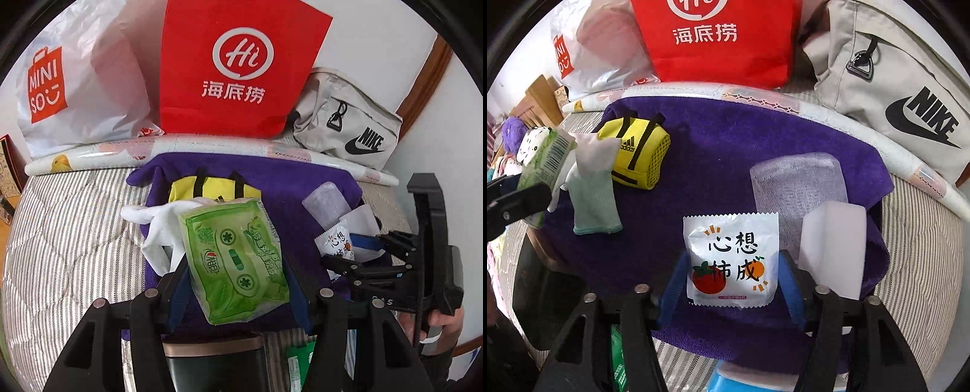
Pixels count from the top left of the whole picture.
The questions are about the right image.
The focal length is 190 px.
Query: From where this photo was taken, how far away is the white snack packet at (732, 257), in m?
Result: Roughly 0.11 m.
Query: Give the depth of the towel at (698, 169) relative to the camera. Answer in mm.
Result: 179 mm.
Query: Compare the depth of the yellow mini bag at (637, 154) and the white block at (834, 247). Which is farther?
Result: It would be the yellow mini bag.
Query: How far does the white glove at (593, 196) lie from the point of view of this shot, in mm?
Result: It's 138 mm away.
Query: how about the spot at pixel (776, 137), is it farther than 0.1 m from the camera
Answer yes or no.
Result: yes
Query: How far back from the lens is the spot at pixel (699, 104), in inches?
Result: About 7 in from the camera.
